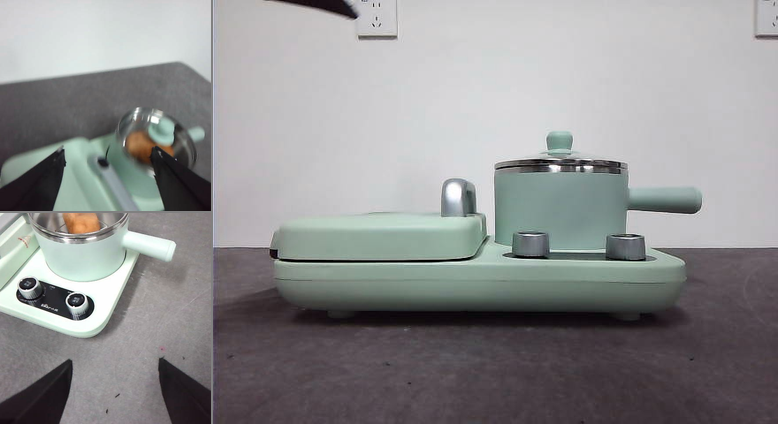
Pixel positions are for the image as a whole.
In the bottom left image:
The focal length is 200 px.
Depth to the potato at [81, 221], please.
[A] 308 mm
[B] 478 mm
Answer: A
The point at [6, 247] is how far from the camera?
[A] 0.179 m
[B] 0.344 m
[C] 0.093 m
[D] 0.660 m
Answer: B
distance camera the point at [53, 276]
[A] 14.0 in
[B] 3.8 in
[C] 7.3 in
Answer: A
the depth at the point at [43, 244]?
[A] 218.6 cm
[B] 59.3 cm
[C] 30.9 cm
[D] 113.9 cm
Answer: C
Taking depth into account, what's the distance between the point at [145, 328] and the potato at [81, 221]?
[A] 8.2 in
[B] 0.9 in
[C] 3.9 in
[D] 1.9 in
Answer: A
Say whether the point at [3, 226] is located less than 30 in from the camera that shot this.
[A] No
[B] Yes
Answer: B
